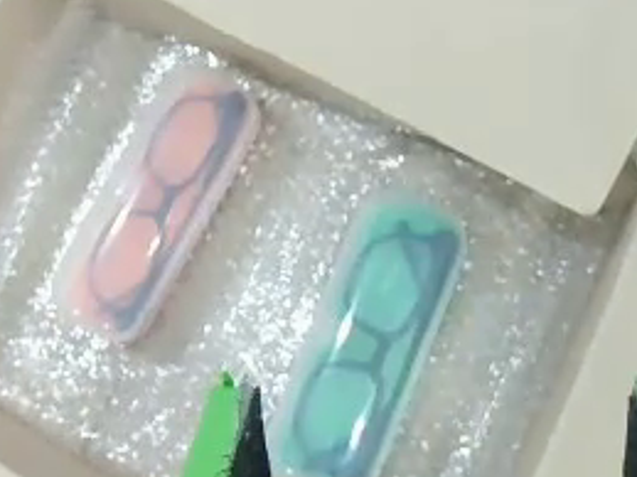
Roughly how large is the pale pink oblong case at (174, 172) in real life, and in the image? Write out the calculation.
Physical size ≈ 16.8 cm
Endpoints: (89, 322), (229, 76)
Apparent size = √((229 - 89)² + (322 - 76)²) = 283 px
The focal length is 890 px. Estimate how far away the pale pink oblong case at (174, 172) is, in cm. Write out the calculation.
Depth = focal length · physical size / apparent size = 890 · 16.8 / 283 = 52.8 cm
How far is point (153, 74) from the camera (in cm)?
53.0
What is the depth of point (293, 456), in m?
0.450
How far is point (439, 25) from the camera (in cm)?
45.0
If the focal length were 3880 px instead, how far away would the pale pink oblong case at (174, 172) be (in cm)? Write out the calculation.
Depth = focal length · physical size / apparent size = 3880 · 16.8 / 283 = 230.3 cm
